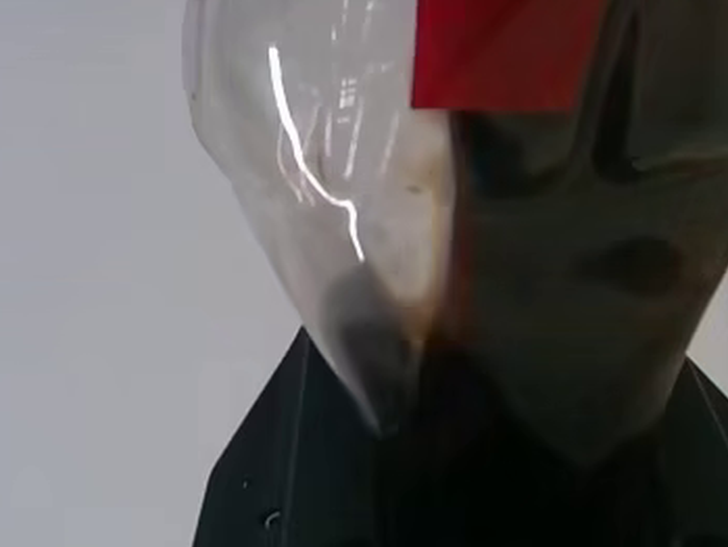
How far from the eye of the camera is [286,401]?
2.90 inches

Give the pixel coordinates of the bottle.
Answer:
[605,165]

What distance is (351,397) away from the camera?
0.069 m

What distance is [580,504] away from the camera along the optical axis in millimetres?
67

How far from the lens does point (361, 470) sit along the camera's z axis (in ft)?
0.214

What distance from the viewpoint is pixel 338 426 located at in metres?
0.069
